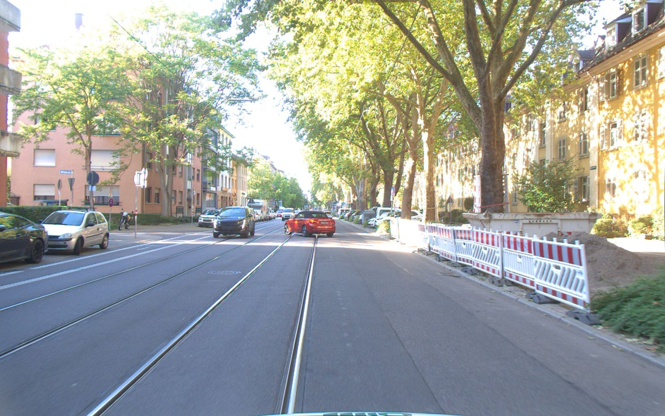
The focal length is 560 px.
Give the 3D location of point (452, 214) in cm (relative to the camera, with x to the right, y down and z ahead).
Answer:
(1316, 109, 6418)

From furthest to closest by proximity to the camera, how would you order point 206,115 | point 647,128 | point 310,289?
point 206,115
point 647,128
point 310,289

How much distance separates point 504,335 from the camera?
286 inches

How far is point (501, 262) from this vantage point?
40.8 ft

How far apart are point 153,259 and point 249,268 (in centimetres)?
396

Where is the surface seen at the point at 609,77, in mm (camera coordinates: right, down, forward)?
(16618, -7414, 34277)

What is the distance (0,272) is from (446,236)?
12278 millimetres

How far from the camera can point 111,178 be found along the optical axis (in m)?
42.9

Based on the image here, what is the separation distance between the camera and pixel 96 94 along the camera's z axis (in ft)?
124

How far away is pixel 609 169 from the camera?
112 ft

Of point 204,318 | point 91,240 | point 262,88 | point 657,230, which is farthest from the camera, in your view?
point 262,88

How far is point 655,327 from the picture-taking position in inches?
276

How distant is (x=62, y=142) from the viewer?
156 ft

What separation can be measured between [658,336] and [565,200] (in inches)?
1268

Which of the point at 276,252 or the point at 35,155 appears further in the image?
the point at 35,155

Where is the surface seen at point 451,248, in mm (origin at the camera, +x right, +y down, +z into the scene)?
(3437, 1262, 16880)

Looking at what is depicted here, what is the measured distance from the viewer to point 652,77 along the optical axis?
2954 centimetres

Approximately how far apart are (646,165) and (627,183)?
2.08 meters

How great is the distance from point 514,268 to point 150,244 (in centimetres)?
1699

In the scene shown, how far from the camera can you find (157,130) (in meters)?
46.9

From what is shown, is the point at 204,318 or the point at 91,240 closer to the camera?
the point at 204,318

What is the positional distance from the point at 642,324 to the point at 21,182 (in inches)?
2001

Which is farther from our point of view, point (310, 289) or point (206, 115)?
point (206, 115)
